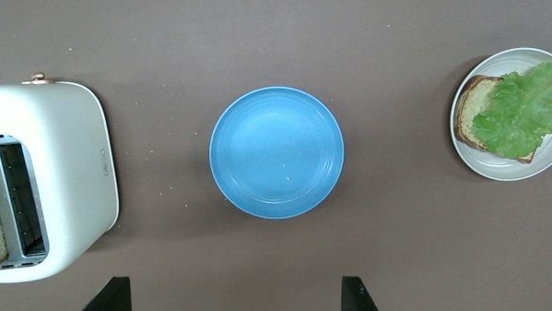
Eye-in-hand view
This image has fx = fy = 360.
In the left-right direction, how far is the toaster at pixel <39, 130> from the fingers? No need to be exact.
9 in to the left.

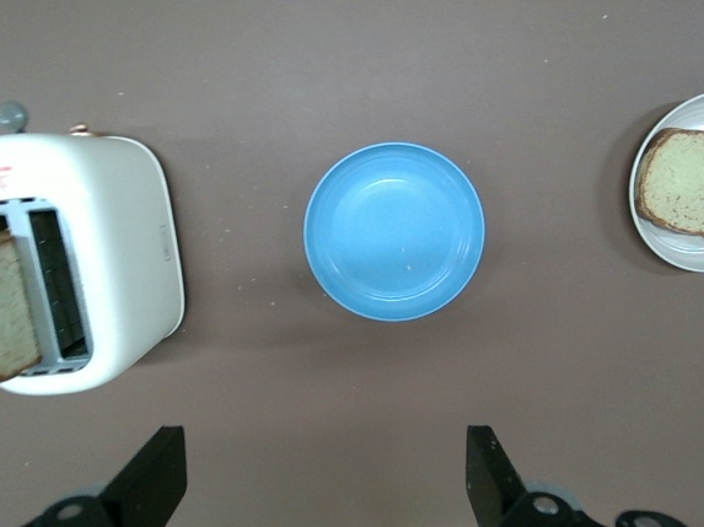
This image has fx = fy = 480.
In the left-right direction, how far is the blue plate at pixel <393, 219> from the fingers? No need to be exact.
2 in to the right.

